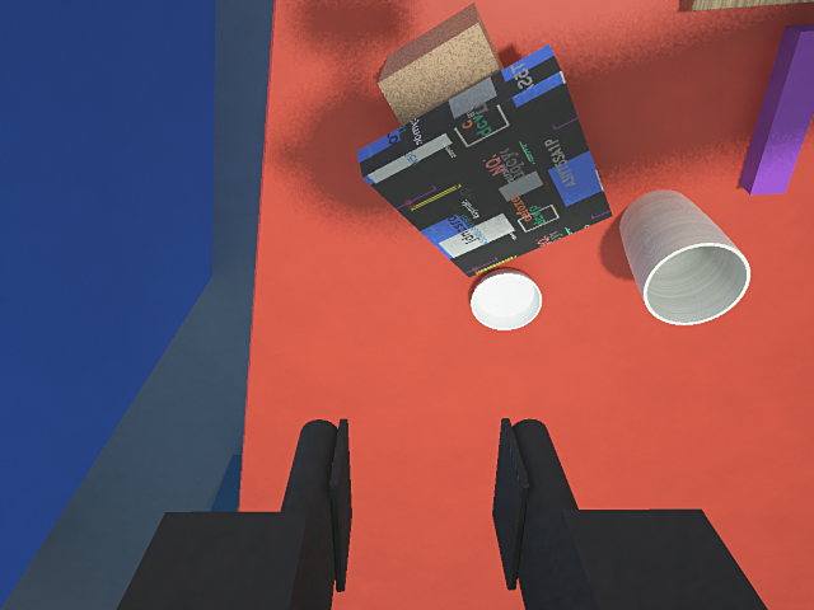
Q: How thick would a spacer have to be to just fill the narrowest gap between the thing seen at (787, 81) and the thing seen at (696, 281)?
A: 3 cm
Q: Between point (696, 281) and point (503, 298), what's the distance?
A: 14 cm
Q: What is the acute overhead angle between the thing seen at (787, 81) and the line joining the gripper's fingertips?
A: 85°
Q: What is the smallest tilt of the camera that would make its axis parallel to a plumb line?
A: 37°
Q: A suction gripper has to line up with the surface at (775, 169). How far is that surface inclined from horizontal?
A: 0°
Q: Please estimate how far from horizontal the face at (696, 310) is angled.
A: 89°
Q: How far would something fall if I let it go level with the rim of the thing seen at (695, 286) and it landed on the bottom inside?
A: 8 cm
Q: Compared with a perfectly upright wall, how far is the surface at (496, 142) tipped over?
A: 59°
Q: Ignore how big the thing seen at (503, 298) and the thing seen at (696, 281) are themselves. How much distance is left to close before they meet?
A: 7 cm
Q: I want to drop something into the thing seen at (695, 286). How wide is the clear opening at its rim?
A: 6 cm
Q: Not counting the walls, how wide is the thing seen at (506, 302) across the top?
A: 5 cm
